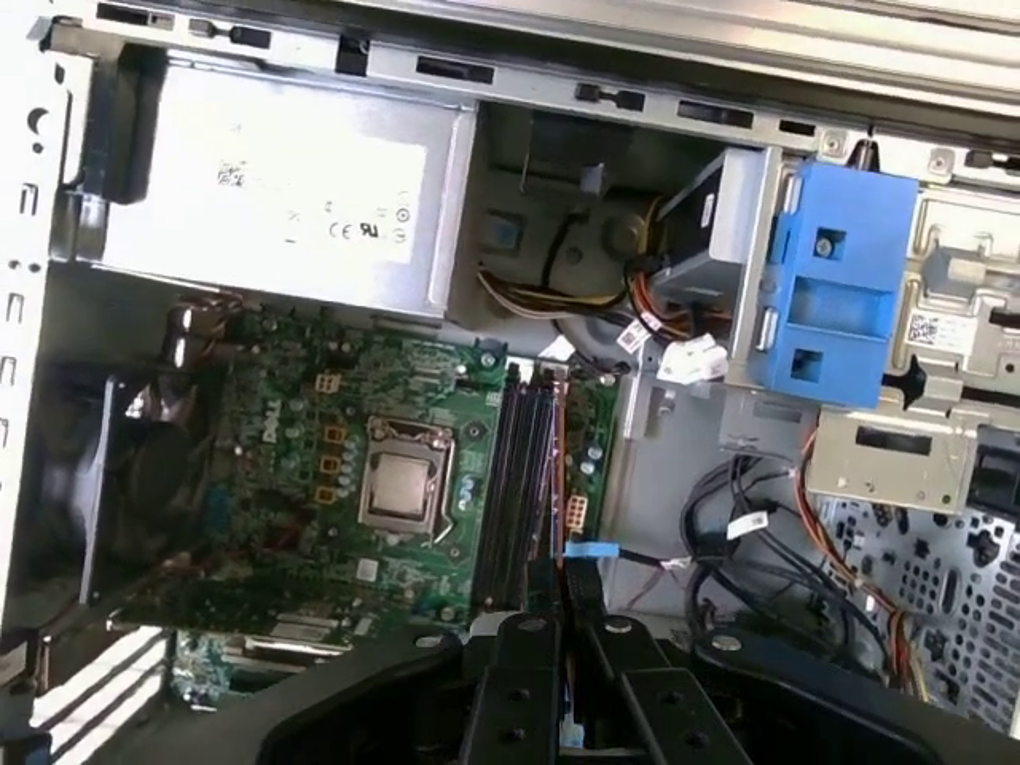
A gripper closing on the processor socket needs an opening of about two inches.
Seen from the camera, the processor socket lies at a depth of fifteen inches.
